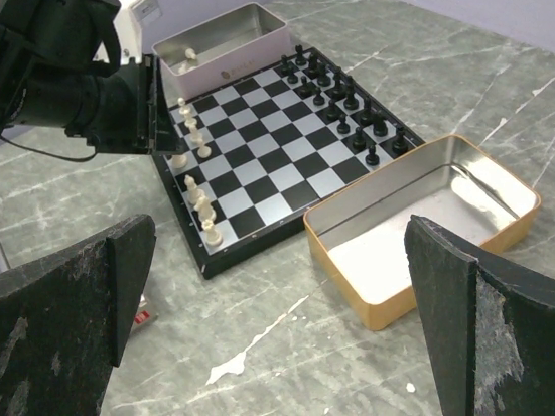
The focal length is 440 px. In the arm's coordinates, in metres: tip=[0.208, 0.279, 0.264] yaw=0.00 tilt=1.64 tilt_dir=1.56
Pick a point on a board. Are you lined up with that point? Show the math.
Board: pixel (282, 161)
Where the gripper would land if lowered vertically: below the picture
Offset right in the picture ≈ -0.041 m
Offset up in the picture ≈ 0.273 m
Picture right, in the arm's axes = (cos(yaw), sin(yaw)) = (cos(0.00), sin(0.00)) = (1.000, 0.000)
Picture up, in the arm's axes = (-sin(yaw), cos(yaw)) = (0.000, 1.000)
Move = offset right · picture right + offset up · picture up = -0.041 · (1.000, 0.000) + 0.273 · (0.000, 1.000) = (-0.041, 0.273) m
Goal = tip + move = (0.208, 0.279) + (-0.041, 0.273) = (0.167, 0.552) m
Length of the move = √((-0.041)² + 0.273²) = 0.276 m
Lined up (within 0.02 m)? 0.276 ≥ 0.02, so no
